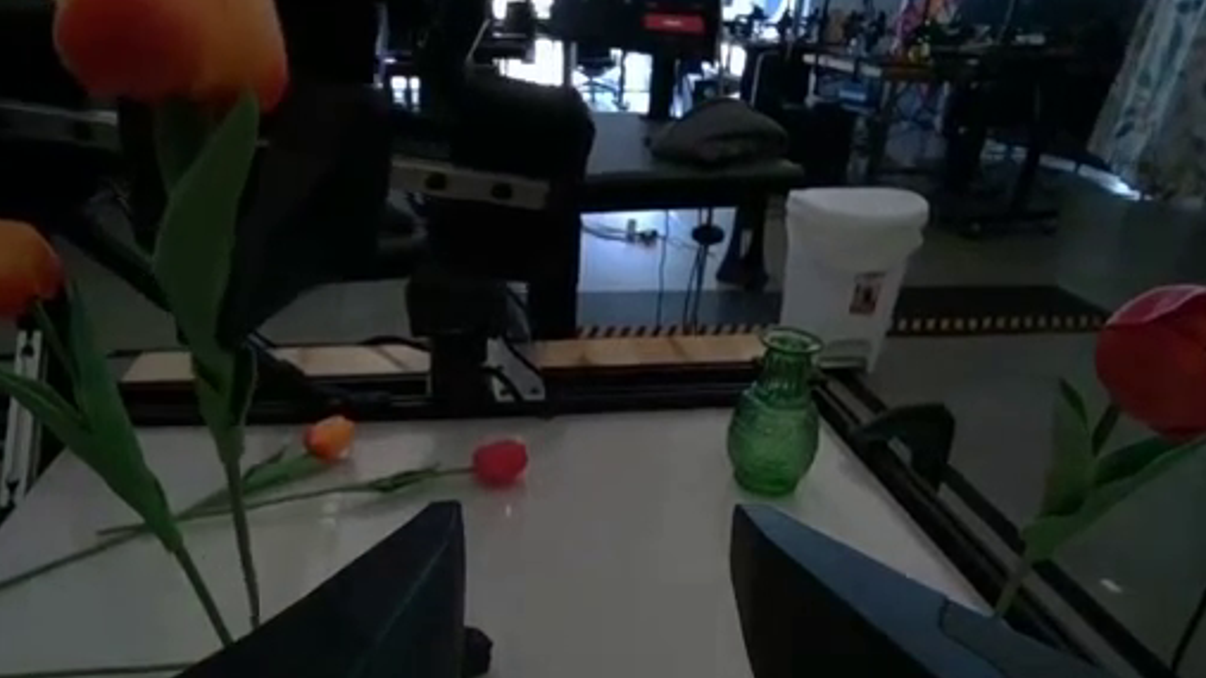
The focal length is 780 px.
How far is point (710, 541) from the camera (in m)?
0.594
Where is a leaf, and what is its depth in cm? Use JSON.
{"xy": [1066, 479], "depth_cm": 26.2}
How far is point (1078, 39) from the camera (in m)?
4.051
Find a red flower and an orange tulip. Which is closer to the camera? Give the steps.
Red flower: at (1173, 353), depth ≈ 19.8 cm
Orange tulip: at (170, 32), depth ≈ 11.4 cm
Depths: 11.4 < 19.8
Closer to the camera: orange tulip
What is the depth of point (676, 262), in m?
3.656
